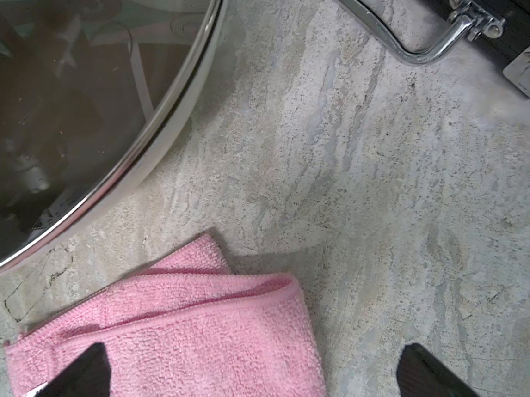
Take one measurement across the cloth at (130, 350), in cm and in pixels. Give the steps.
True size ≈ 19.9 cm
Opposite edges: (5, 350), (316, 350)
Apparent size = 316 − 5 = 311 px
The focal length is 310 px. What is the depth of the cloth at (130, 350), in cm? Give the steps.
Depth = focal length × true size / apparent size = 310 × 19.9 / 311 = 19.8 cm
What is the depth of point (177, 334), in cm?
19.4
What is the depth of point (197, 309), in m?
0.194
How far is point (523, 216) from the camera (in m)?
0.184
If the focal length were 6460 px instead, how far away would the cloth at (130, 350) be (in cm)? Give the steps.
Depth = focal length × true size / apparent size = 6460 × 19.9 / 311 = 413.4 cm
